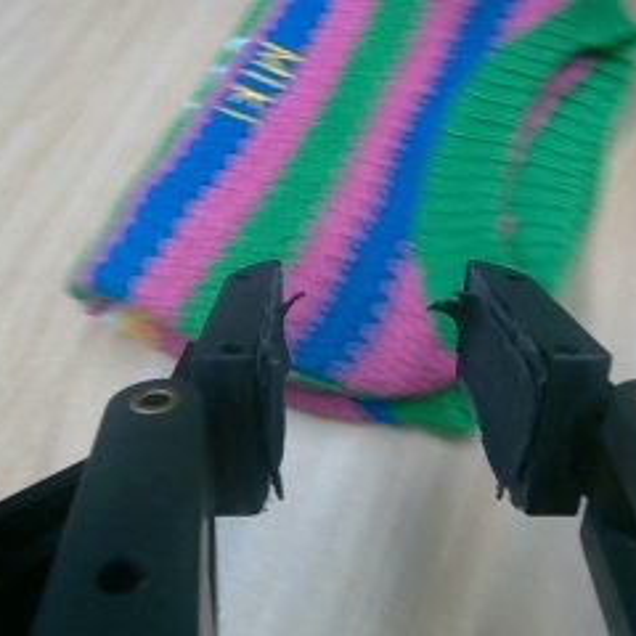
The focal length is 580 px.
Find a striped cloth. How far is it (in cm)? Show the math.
Pixel: (380, 152)
Endpoints: (215, 71), (560, 279)
Apparent span = √((560 - 215)² + (279 - 71)²) = 403 px
Actual span ≈ 12.1 cm
Distance from the camera = focal length × actual span / apparent span = 580 × 12.1 / 403 = 17.4 cm
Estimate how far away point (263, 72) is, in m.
0.18
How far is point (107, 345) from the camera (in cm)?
18.1
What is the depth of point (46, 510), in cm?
6.7
